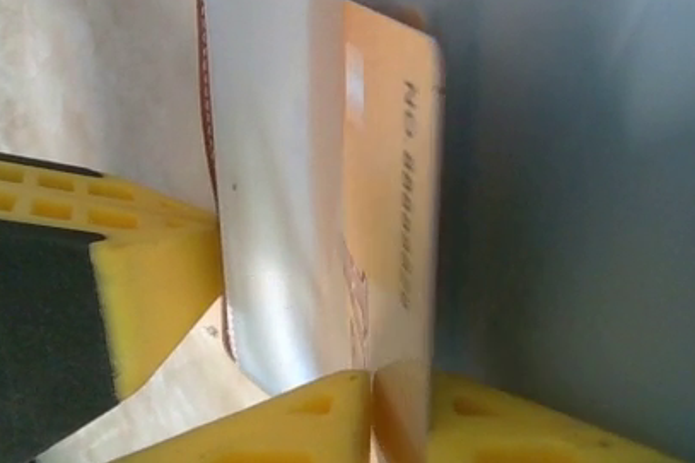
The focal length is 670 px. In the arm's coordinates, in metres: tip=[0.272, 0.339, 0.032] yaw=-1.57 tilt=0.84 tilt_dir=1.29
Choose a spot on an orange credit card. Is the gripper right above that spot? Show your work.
Orange credit card: pixel (395, 173)
Spot straight below the gripper: (459, 363)
Gap right in the image ≈ 0.003 m
Gap up in the image ≈ 0.033 m
Image right, in the arm's axes = (cos(yaw), sin(yaw)) = (cos(-1.57), sin(-1.57)) = (0.001, -1.000)
Image up, in the arm's axes = (-sin(yaw), cos(yaw)) = (1.000, 0.001)
Move = gap right · image right + gap up · image up = 0.003 · (0.001, -1.000) + 0.033 · (1.000, 0.001) = (0.033, -0.003) m
Target = tip + move = (0.272, 0.339) + (0.033, -0.003) = (0.305, 0.336) m
Length of the move = √(0.033² + (-0.003)²) = 0.033 m
Lined up (within 0.02 m)? 0.033 ≥ 0.02, so no
